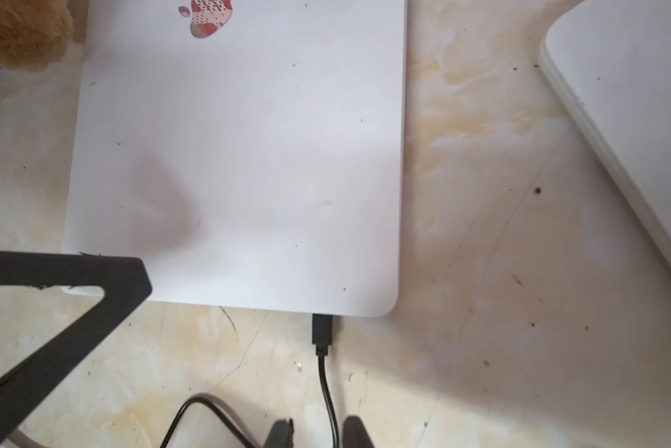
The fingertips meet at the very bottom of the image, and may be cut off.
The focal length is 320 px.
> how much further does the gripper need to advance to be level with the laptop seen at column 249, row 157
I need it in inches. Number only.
4.1
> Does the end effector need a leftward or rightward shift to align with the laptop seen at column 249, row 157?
left
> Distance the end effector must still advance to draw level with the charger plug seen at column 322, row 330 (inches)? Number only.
2.2
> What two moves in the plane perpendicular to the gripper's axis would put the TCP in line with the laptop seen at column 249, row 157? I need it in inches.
left 1.3 / up 2.4
